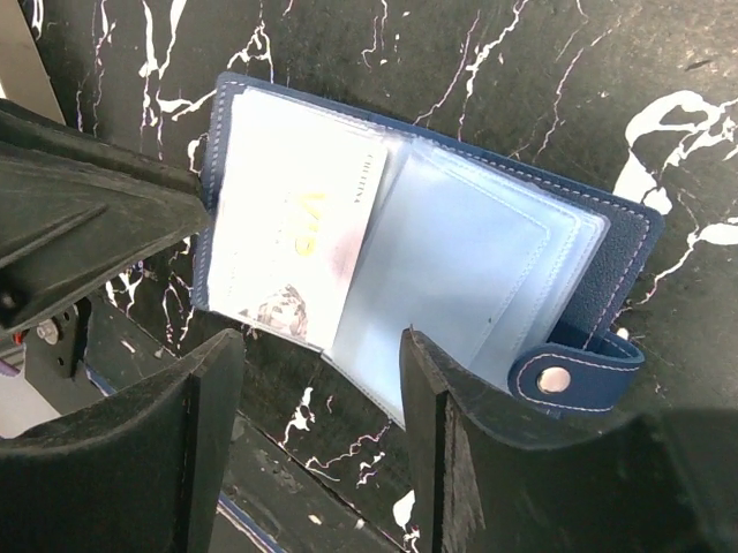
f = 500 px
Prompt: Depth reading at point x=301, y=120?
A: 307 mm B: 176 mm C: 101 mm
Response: B: 176 mm

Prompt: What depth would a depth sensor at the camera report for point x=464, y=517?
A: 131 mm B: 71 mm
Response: B: 71 mm

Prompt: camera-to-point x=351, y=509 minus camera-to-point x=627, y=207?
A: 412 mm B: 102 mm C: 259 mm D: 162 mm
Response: B: 102 mm

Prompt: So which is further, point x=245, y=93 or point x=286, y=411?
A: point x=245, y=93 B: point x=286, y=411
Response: B: point x=286, y=411

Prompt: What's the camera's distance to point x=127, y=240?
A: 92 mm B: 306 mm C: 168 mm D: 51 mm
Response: C: 168 mm

